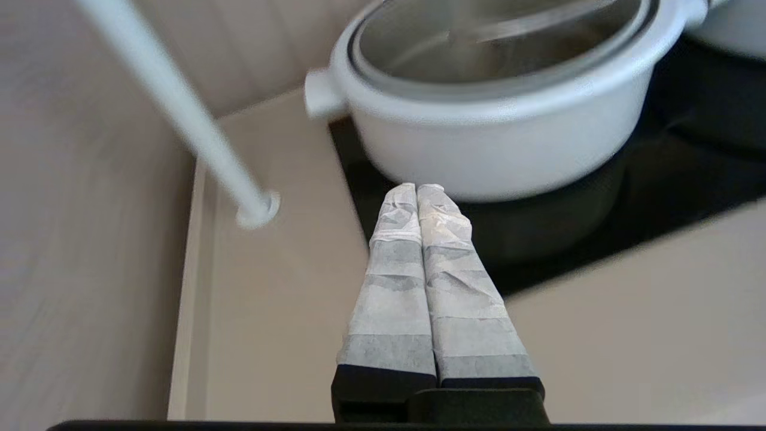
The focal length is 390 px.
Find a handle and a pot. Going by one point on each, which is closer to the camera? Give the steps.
Handle: pixel (323, 97), depth ≈ 42.7 cm
Pot: pixel (504, 144), depth ≈ 33.1 cm
Comparison: 33.1 < 42.7
Closer: pot
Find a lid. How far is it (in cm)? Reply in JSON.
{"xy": [423, 63], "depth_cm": 52.5}
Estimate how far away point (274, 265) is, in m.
0.413
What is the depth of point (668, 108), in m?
0.415
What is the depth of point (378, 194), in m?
0.440
